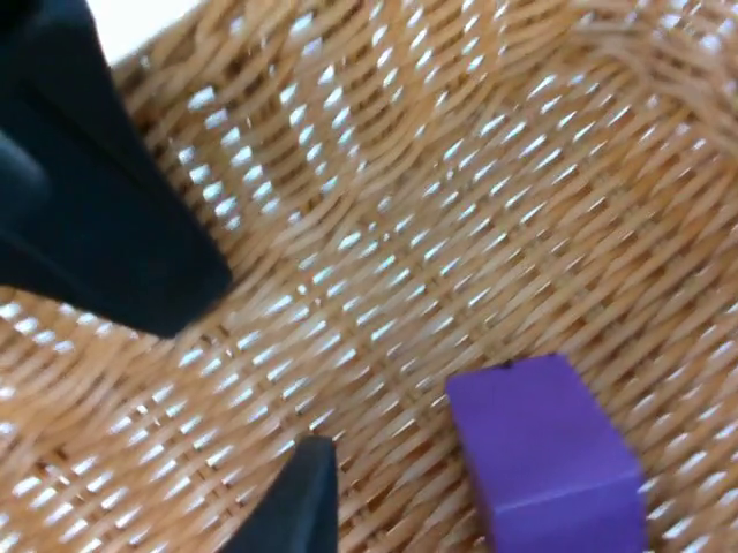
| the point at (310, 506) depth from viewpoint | 89 mm |
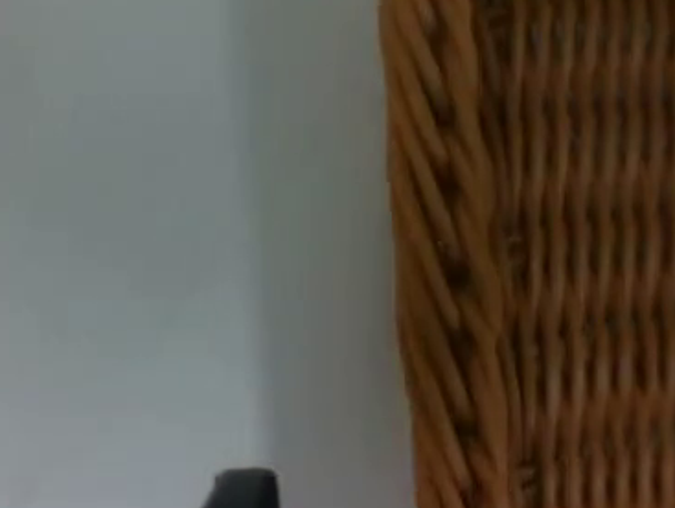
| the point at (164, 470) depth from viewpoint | 237 mm |
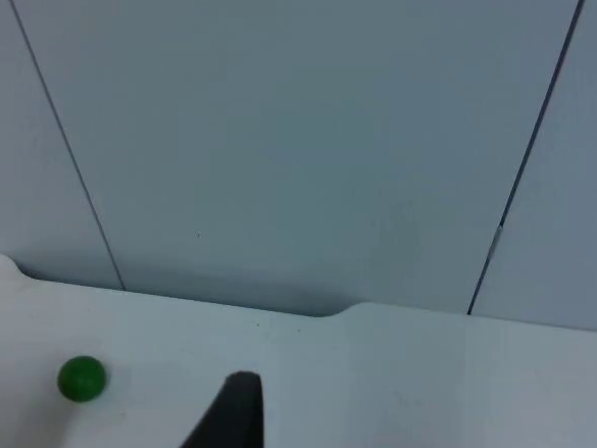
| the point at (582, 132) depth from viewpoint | 478 mm |
